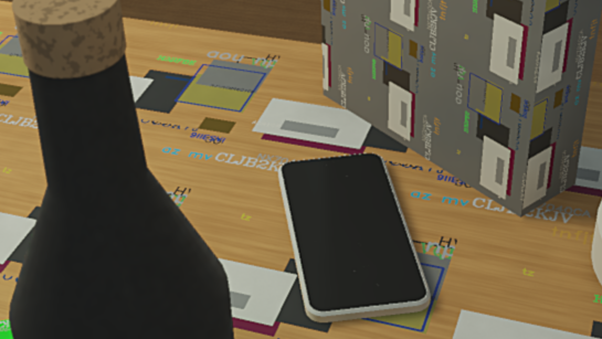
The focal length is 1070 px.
the surface at (x=536, y=2) distance from lens: 23 inches
camera range to the bottle @ (x=111, y=247): 13 inches
distance from camera to the surface at (x=375, y=243): 26 inches
the phone @ (x=350, y=239) observed depth: 26 inches
camera range to the surface at (x=475, y=7): 25 inches
